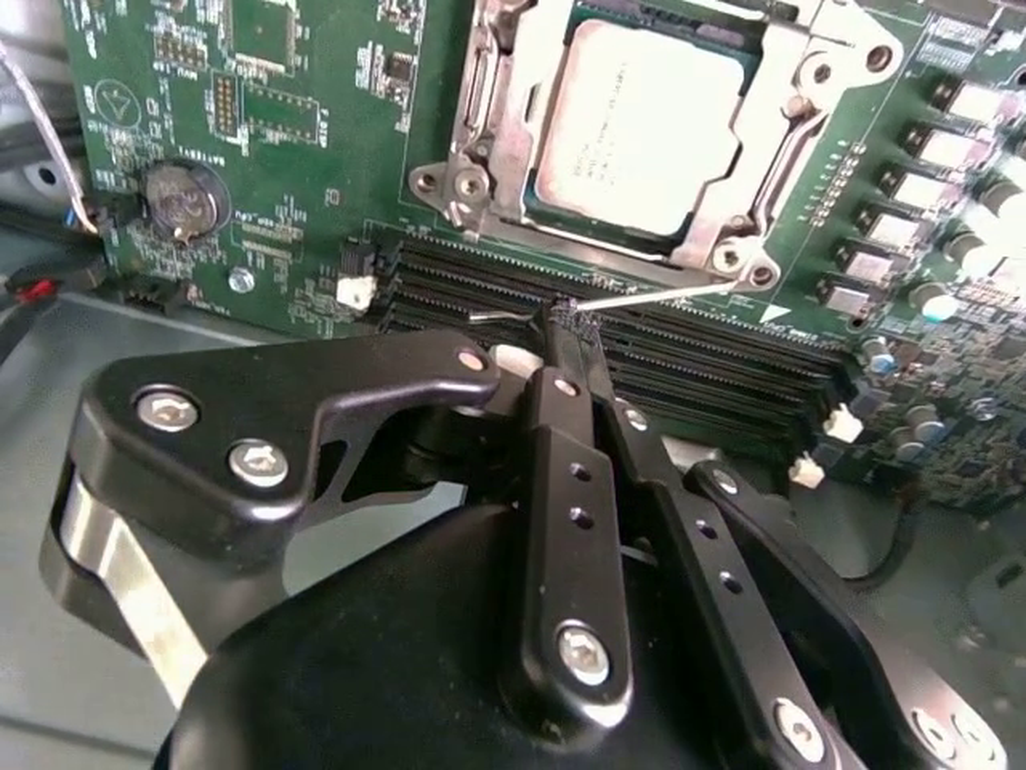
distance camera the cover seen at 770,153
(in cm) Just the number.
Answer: 14.7
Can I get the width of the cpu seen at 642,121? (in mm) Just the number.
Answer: 43
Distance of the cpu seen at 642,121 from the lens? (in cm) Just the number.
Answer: 14.5
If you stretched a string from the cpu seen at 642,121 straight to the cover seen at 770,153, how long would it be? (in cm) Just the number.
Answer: 3.1
